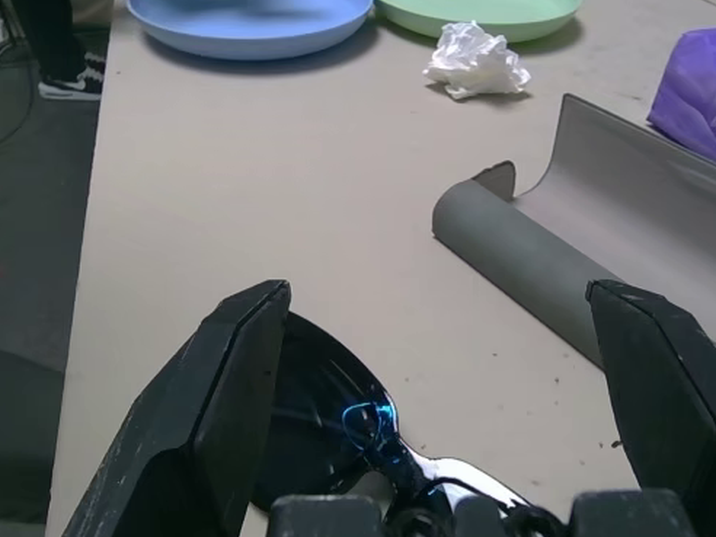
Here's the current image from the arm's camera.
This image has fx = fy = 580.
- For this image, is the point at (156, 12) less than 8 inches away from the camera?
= no
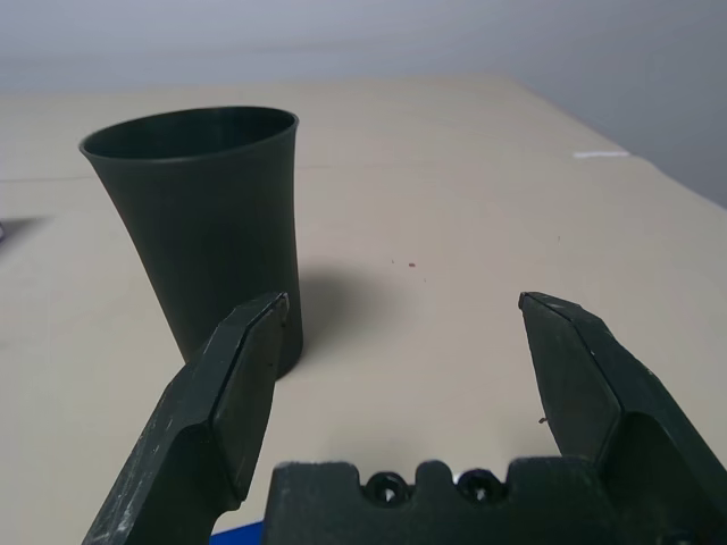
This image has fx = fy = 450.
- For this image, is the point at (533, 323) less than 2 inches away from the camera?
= no
